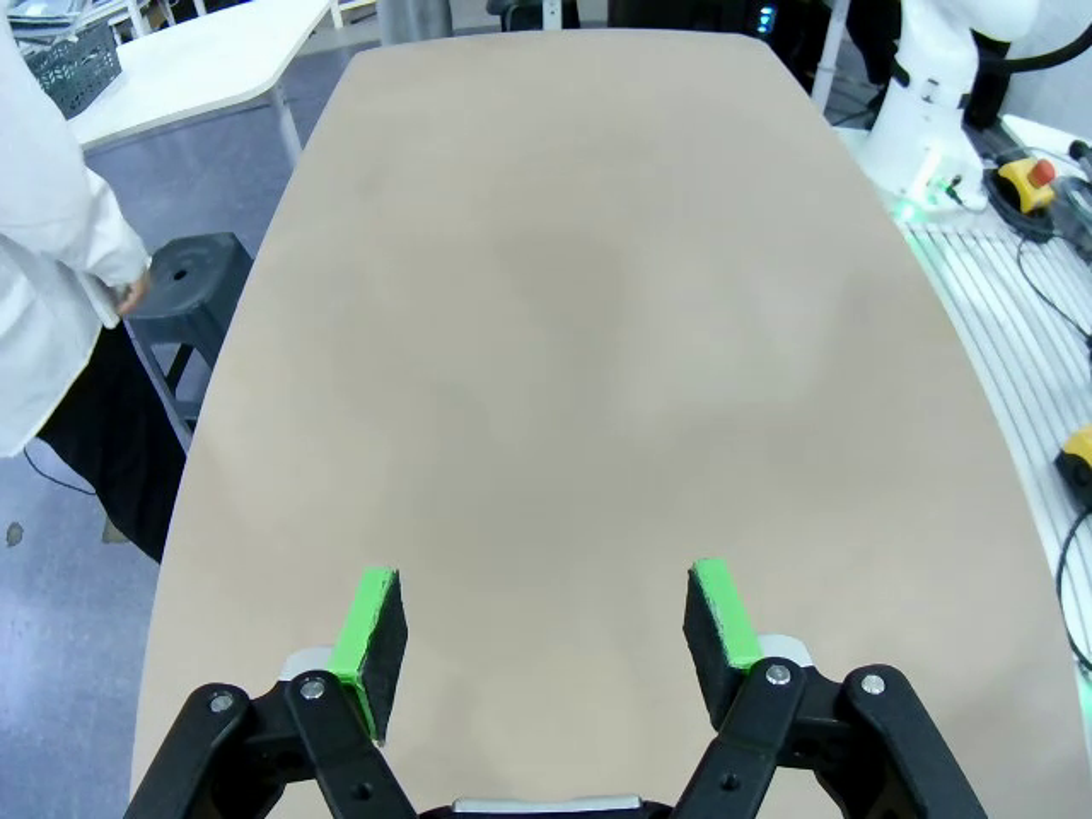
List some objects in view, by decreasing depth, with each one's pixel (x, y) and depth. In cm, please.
- dark gray plastic stool: [198, 284]; 119.3 cm
- white table: [227, 58]; 84.6 cm
- dark gray plastic basket: [70, 72]; 78.1 cm

